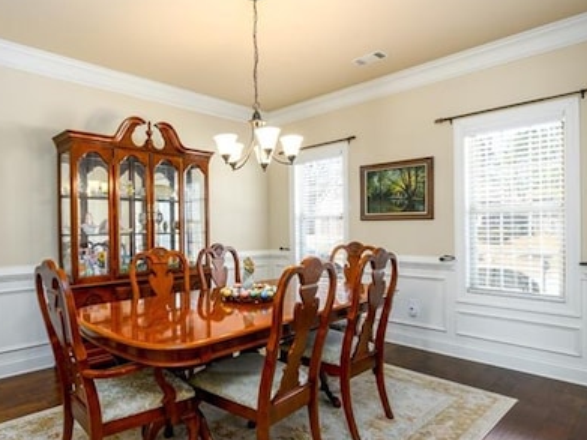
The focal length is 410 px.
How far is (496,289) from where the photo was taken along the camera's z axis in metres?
3.94

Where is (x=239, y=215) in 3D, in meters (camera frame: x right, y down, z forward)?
(-0.71, -0.05, 5.16)

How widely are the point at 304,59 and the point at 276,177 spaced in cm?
188

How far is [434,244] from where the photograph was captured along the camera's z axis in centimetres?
421

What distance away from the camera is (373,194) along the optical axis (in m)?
4.57

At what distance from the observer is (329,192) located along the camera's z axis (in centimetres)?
496

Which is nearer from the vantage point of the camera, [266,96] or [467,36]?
[467,36]

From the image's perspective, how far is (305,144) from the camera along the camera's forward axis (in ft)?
16.9

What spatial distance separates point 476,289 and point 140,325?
3.15 metres

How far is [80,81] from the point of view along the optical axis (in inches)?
140

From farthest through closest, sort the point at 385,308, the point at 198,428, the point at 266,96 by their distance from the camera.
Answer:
the point at 266,96 → the point at 385,308 → the point at 198,428

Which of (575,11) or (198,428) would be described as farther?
(575,11)

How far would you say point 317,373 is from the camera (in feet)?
6.93

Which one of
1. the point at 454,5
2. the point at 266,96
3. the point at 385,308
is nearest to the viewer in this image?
the point at 385,308

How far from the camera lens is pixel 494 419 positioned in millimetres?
2818

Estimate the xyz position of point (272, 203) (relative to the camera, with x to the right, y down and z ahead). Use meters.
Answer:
(-0.32, -0.21, 5.49)

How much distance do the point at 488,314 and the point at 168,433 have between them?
2932mm

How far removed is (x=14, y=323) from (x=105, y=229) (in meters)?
1.08

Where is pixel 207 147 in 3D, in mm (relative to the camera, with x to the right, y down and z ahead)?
(-1055, -864, 4884)

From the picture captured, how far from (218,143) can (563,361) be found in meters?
3.16

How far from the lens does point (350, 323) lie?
2.30 meters

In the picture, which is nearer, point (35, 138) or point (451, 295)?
point (35, 138)

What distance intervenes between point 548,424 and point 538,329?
107cm
